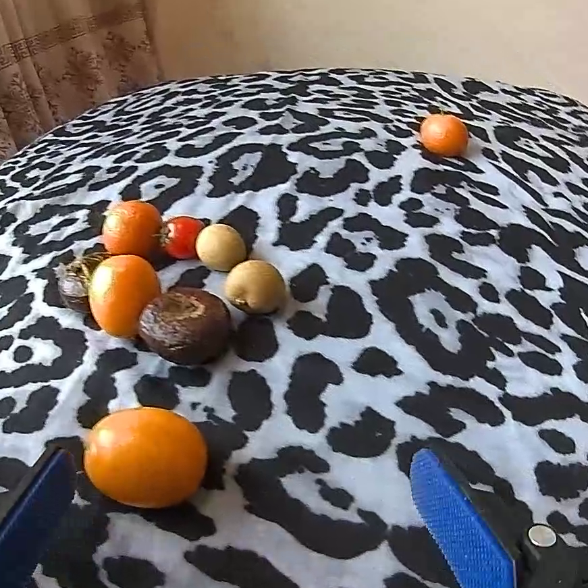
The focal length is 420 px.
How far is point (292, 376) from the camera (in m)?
0.179
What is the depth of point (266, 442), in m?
0.162
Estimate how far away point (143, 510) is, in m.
0.146
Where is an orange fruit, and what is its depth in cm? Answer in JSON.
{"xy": [147, 456], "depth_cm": 13.2}
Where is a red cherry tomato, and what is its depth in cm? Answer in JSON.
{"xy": [181, 230], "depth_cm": 23.7}
